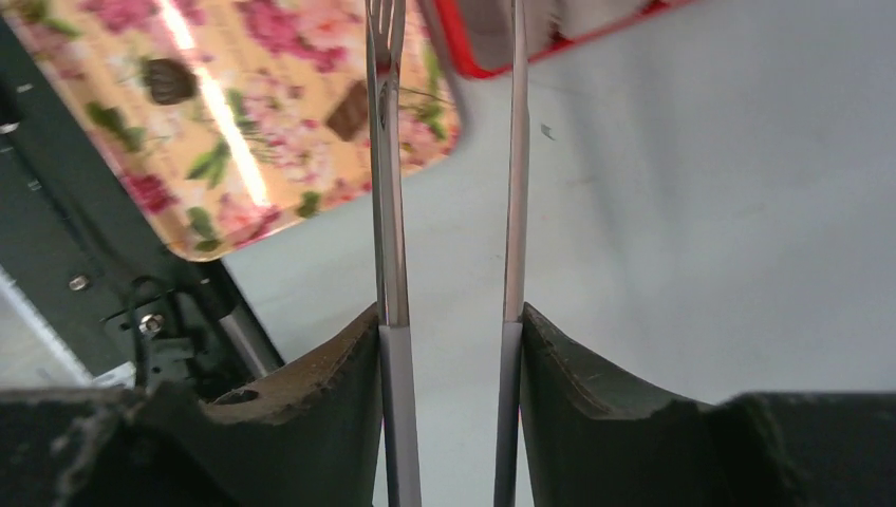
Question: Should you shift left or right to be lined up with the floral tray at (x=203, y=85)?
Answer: Left

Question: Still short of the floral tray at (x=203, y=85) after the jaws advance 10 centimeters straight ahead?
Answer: Yes

